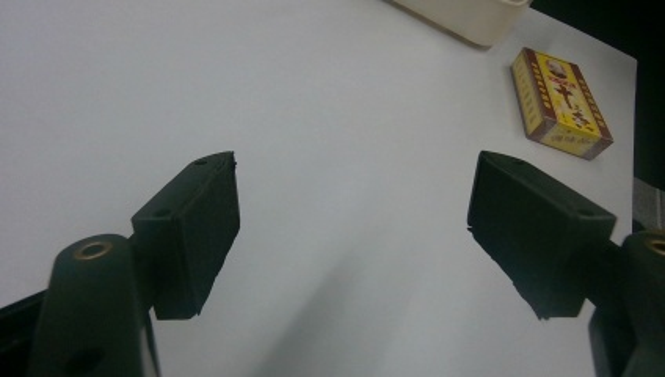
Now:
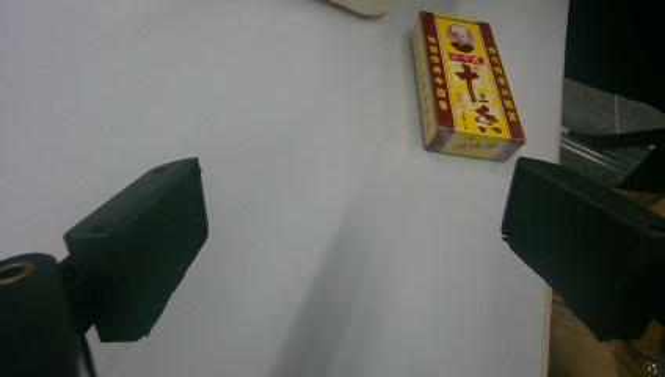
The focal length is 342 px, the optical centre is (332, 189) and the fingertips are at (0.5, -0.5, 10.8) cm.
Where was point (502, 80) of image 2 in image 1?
[591, 101]
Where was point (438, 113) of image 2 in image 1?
[544, 109]
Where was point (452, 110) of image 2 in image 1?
[554, 109]
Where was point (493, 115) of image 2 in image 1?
[586, 119]
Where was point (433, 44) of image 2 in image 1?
[536, 68]
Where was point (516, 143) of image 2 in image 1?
[605, 142]
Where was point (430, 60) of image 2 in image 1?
[534, 77]
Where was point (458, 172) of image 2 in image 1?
[553, 158]
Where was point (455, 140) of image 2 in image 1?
[555, 131]
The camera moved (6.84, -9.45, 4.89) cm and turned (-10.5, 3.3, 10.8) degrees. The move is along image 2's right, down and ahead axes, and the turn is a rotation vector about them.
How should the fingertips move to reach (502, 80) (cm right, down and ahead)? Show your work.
In image 1: (591, 101)
Lens distortion: small
With the camera's turn undone = (591, 101) rotated by (10.5, -3.3, -10.8) degrees = (553, -13)
Shift in y = -13 - 80 = -93 px
Pixels from centre = -13 - 189 = -202 px
Depth = (focal length × move down - pixels from centre × move ahead) / shift = (342 × (-9.45) - (-202) × 4.89) / (-93) = (-3231.9 - (-987.78)) / (-93) = -2244.12 / (-93) = 24.1 cm
Right of the camera = (x - centre x) × depth / focal length = (502 - 332) × 24.1 / 342 = 12.0 cm
Down from the camera = (y - centre y) × depth / focal length = (80 - 189) × 24.1 / 342 = -7.7 cm
From the fingertips = (right, down, depth) - fingertips = (12.0, -7.7, 24.1) - (0.5, -0.5, 10.8) = (11.5, -7.2, 13.3) cm
Between the fingers? no
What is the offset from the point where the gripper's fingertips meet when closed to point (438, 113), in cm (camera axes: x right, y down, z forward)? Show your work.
In image 1: (544, 109)
Lens distortion: small
With the camera's turn undone = (544, 109) rotated by (10.5, -3.3, -10.8) degrees = (507, 4)
Shift in y = 4 - 113 = -109 px
Pixels from centre = 4 - 189 = -185 px
Depth = (focal length × move down - pixels from centre × move ahead) / shift = (342 × (-9.45) - (-185) × 4.89) / (-109) = (-3231.9 - (-904.65)) / (-109) = -2327.25 / (-109) = 21.4 cm
Right of the camera = (x - centre x) × depth / focal length = (438 - 332) × 21.4 / 342 = 6.6 cm
Down from the camera = (y - centre y) × depth / focal length = (113 - 189) × 21.4 / 342 = -4.8 cm
From the fingertips = (right, down, depth) - fingertips = (6.6, -4.8, 21.4) - (0.5, -0.5, 10.8) = (6.1, -4.3, 10.6) cm
Between the fingers? no
